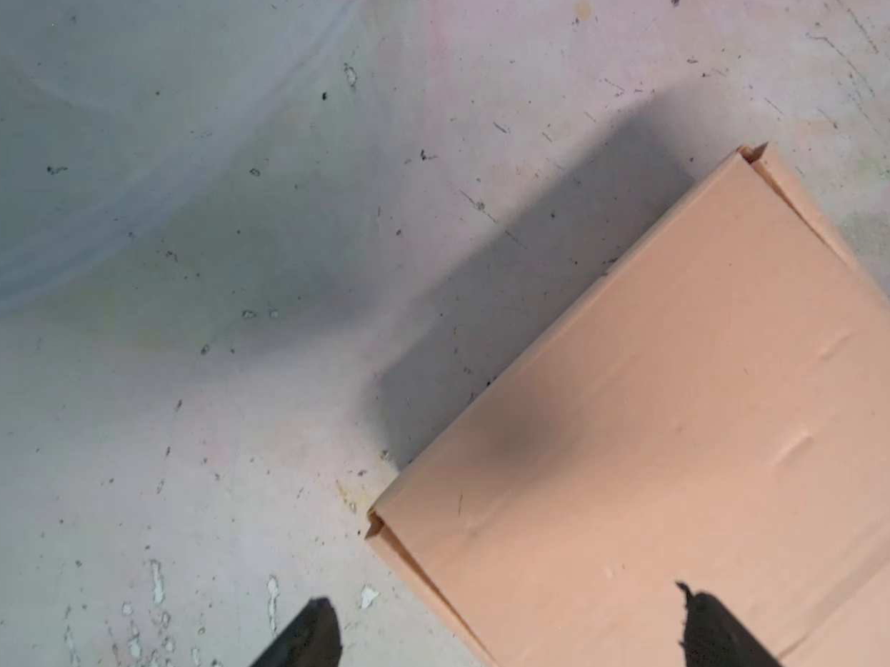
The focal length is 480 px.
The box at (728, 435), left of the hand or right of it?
Right

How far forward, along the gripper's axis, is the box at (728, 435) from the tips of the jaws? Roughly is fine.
4 centimeters

